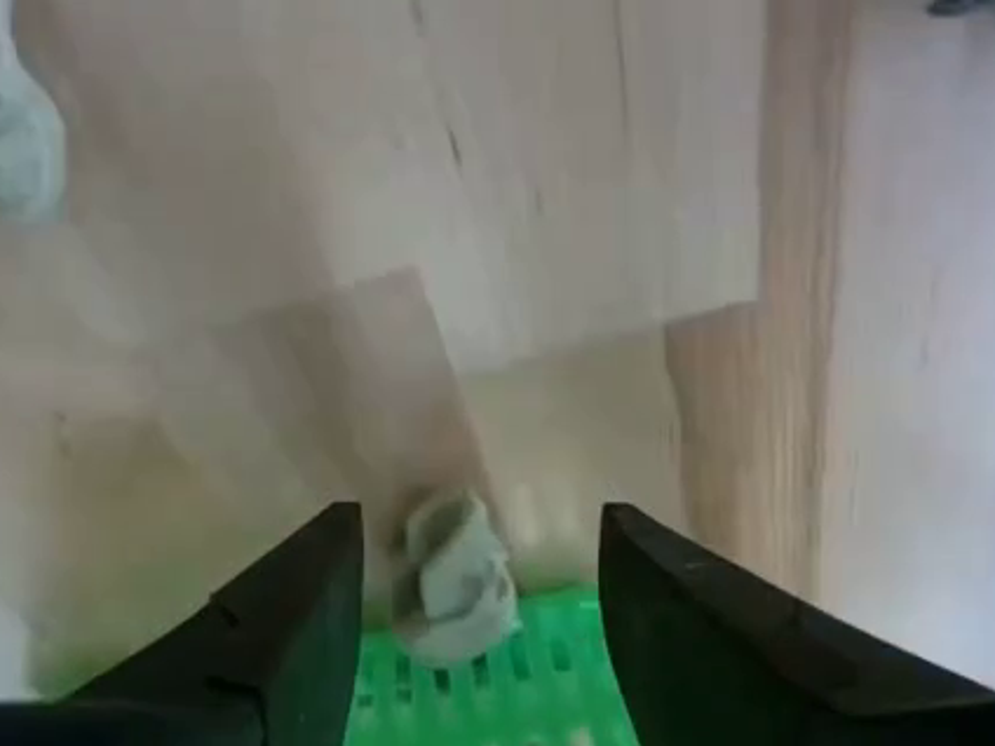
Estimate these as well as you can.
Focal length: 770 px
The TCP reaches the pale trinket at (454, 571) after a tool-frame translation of 0.6 centimeters to the left, 1.4 centimeters down and 1.6 centimeters forward.
